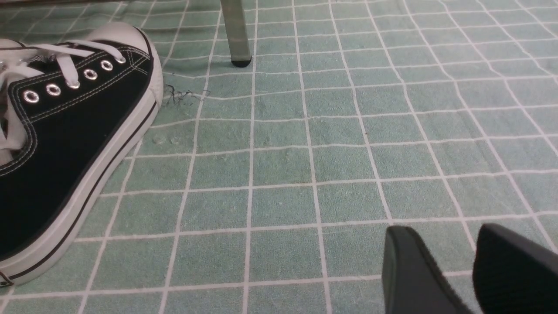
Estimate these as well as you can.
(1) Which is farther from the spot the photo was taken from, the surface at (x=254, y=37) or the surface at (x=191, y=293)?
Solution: the surface at (x=254, y=37)
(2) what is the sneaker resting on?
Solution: the sneaker is on a green tiled floor with pale grout lines.
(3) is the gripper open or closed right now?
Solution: the gripper looks nearly closed, with only a narrow gap showing between its two dark fingers.
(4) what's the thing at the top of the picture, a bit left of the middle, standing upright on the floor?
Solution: a furniture leg with a dark foot
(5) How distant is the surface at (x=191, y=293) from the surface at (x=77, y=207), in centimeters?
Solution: 10.4 centimeters
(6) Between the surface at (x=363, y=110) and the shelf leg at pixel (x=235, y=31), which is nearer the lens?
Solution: the surface at (x=363, y=110)
